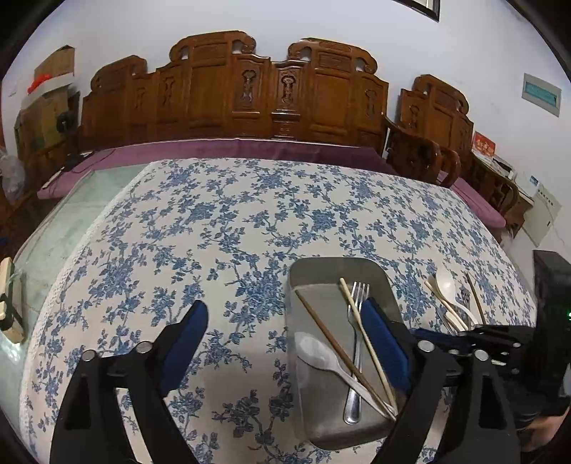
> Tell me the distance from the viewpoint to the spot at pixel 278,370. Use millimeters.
207
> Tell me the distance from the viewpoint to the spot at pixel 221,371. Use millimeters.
199
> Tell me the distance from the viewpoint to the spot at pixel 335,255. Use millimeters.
343
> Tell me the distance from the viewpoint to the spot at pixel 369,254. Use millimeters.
351
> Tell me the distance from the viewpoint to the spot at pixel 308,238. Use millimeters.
365
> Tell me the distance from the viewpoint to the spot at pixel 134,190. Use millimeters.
435
